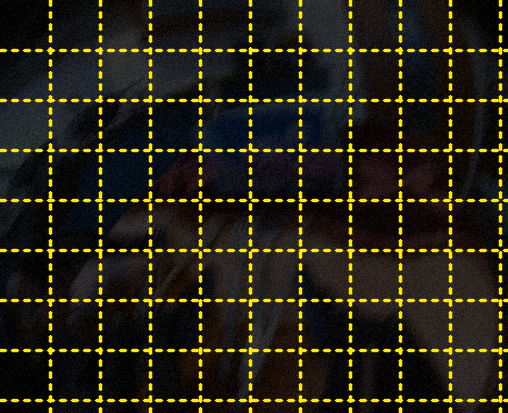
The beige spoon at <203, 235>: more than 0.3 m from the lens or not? Nope
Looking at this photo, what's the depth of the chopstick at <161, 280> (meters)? 0.18 m
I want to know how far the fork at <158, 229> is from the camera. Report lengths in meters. 0.21 m
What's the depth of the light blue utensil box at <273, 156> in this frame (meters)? 0.20 m
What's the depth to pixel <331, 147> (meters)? 0.18 m
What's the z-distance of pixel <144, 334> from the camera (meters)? 0.06 m
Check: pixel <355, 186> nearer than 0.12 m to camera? Nope
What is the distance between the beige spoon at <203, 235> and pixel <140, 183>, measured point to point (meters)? 0.61 m
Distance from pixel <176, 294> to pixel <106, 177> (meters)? 0.65 m
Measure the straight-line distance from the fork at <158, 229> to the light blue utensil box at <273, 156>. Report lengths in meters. 0.16 m
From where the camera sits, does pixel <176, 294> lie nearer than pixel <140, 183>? Yep
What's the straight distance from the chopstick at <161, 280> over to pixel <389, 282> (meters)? 0.21 m
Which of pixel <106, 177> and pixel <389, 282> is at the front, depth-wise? Pixel <389, 282>
